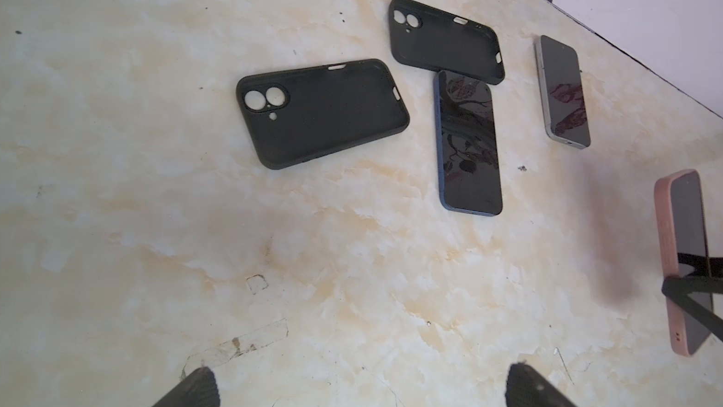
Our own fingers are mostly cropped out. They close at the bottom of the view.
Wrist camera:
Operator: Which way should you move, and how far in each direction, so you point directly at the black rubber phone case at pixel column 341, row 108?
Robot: Left by 0.5 inches, up by 1.6 inches
